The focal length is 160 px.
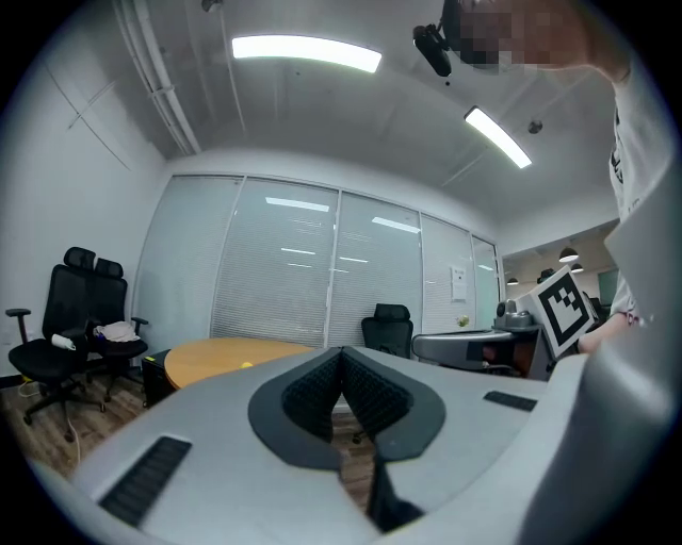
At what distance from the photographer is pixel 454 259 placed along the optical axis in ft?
6.504

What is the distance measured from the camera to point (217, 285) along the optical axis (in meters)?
1.284

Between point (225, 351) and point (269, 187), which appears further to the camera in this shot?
point (269, 187)

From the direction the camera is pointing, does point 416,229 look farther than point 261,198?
Yes

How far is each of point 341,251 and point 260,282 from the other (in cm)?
83.5

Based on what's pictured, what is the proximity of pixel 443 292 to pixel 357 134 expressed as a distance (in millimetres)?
2572

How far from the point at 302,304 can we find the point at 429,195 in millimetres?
2322

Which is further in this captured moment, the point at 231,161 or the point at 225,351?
the point at 231,161

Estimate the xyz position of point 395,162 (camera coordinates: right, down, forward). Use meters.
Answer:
(0.817, -1.608, 2.058)

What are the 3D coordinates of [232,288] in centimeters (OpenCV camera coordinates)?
(-99.5, 17.3, 131.5)

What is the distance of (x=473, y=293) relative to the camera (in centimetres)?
197.9

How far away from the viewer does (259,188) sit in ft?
5.056

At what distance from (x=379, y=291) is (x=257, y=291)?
3.931 ft

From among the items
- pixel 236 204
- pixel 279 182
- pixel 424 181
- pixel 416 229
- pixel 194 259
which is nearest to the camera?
pixel 194 259

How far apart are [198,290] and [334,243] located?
4.649 ft

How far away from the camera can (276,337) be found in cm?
132.9

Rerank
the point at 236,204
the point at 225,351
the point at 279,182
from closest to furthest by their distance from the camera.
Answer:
the point at 225,351 → the point at 236,204 → the point at 279,182

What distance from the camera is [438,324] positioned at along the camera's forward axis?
1.737m

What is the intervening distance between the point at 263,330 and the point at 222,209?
4.329ft

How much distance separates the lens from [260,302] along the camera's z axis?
1.354 metres

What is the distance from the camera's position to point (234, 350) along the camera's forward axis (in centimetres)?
87.8

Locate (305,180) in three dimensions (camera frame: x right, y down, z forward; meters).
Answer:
(-0.402, -1.020, 1.660)

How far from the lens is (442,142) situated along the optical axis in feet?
6.336
